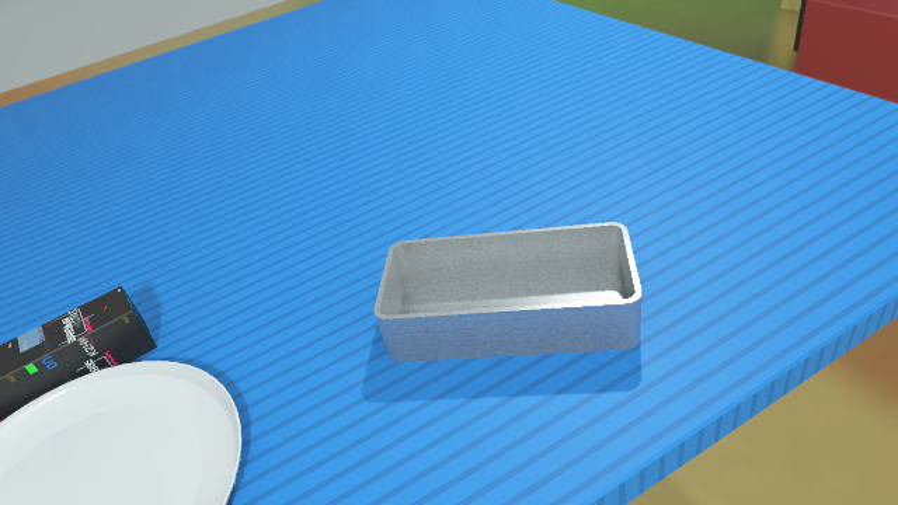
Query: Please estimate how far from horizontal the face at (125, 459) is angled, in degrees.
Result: approximately 0°
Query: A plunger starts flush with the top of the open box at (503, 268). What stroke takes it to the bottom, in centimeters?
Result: approximately 3.9 centimeters
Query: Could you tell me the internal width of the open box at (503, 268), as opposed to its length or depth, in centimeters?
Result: approximately 7.8 centimeters
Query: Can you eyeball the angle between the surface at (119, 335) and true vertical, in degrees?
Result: approximately 0°
